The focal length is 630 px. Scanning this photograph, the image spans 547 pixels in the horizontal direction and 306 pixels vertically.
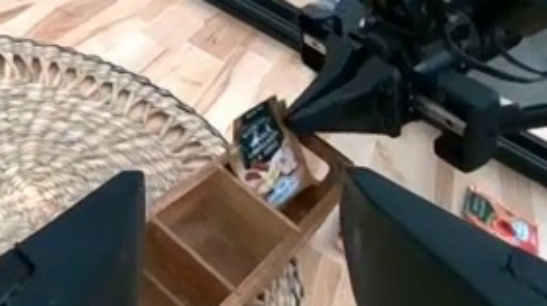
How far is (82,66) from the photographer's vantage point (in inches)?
20.64

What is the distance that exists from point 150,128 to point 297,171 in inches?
5.12

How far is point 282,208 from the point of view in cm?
45.5

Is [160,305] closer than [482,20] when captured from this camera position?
Yes

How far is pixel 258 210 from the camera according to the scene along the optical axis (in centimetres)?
42.1

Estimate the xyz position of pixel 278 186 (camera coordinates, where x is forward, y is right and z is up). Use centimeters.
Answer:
(44.6, 0.2, -2.3)

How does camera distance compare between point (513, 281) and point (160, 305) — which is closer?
point (513, 281)

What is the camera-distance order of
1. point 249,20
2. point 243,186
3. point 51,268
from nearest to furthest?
point 51,268
point 243,186
point 249,20

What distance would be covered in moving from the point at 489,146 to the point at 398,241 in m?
0.361

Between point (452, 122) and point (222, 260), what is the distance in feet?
0.580

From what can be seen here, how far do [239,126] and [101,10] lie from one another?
270 millimetres

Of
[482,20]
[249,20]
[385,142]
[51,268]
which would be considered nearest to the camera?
[51,268]

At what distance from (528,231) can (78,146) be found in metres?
0.450

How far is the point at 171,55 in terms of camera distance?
0.612 meters

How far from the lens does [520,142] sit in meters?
0.775

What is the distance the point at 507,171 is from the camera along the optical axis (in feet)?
2.434

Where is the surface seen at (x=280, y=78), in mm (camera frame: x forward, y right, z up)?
(674, 5, 80)

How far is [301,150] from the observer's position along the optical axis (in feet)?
1.530

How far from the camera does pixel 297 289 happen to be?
45.1 cm

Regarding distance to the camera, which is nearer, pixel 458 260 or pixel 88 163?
pixel 458 260

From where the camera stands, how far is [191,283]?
0.367 meters

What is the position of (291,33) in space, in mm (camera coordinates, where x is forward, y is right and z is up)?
(740, 20, 141)
